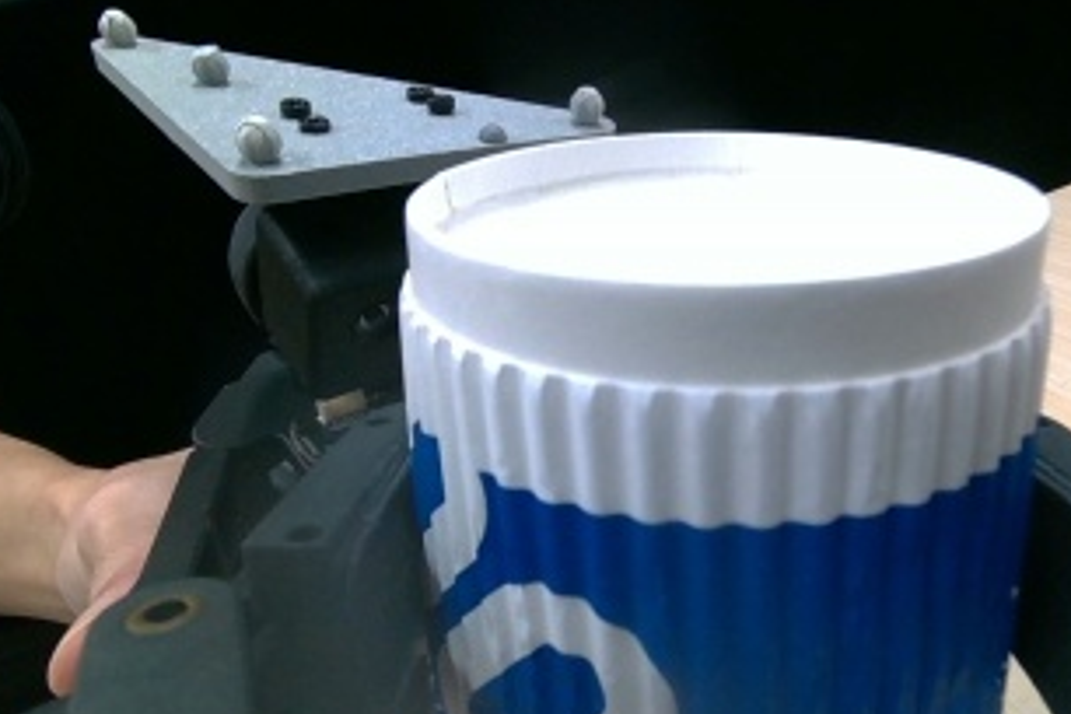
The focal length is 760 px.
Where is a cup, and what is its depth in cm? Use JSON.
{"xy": [733, 505], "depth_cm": 5.8}
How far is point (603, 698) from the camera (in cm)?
6.5
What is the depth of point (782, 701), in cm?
6.3
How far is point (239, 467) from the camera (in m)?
0.130
